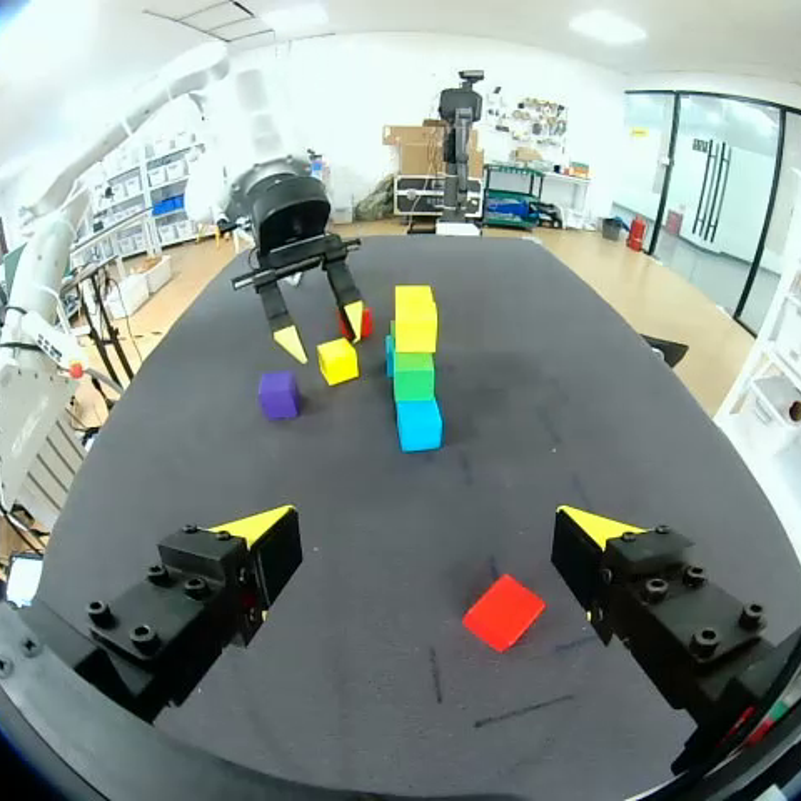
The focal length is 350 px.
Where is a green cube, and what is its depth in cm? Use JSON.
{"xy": [413, 371], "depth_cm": 26.0}
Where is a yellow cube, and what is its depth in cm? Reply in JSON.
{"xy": [337, 359], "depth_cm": 31.6}
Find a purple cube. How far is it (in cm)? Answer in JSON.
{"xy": [279, 391], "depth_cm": 27.2}
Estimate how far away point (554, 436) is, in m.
0.291
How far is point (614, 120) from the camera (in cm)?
359.1
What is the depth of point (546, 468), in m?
0.265
